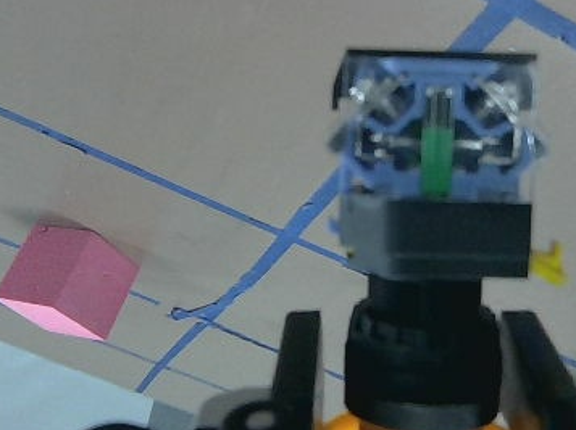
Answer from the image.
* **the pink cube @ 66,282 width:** 8.0 cm
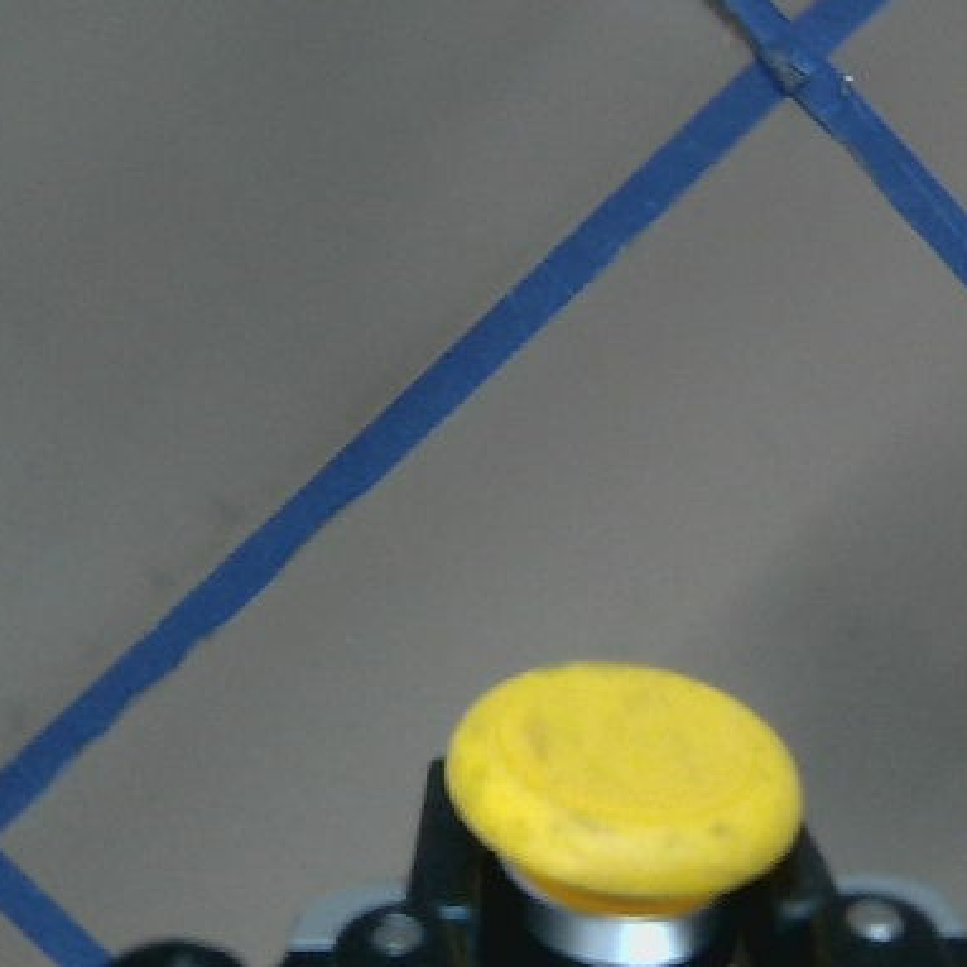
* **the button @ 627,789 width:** 3.8 cm
